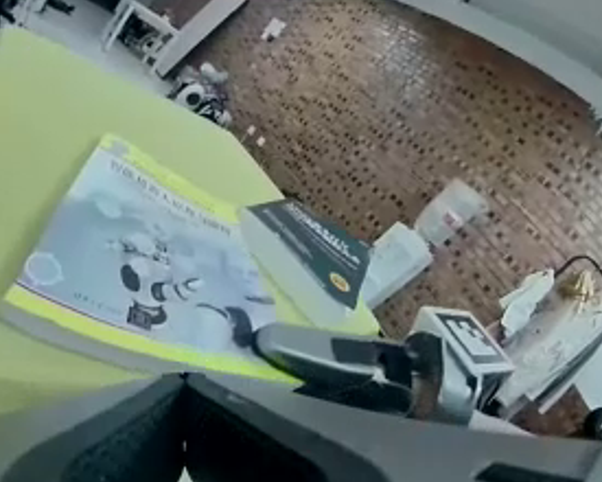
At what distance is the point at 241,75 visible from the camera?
13.019 feet

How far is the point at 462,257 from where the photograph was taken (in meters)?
2.50

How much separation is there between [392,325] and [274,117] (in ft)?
7.92

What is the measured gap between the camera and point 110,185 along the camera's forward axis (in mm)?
259

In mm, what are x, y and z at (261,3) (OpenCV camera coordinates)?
(-336, -3314, 4059)

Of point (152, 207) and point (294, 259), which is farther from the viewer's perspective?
point (294, 259)

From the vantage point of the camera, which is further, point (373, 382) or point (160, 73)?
point (160, 73)

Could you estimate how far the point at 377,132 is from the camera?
3.00 m

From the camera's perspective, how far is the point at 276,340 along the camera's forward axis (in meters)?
0.21

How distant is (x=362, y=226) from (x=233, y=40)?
10.731 feet

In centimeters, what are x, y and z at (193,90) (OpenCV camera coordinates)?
(-116.2, -176.7, 349.7)

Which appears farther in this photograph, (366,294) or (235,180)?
(366,294)

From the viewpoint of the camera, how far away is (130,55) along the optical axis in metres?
3.70

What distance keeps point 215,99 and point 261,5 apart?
178.9 cm

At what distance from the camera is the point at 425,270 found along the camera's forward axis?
2605mm

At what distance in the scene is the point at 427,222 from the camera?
2.47 meters

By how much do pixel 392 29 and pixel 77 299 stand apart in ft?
12.46

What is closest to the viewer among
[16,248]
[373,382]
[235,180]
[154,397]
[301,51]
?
[154,397]

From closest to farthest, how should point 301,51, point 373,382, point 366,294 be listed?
point 373,382, point 366,294, point 301,51

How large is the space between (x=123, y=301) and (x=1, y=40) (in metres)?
0.46

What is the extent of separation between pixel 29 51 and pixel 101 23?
17.125ft

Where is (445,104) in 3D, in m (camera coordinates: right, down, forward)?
(1.259, -1.098, 2.755)

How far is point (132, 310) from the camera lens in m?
0.19
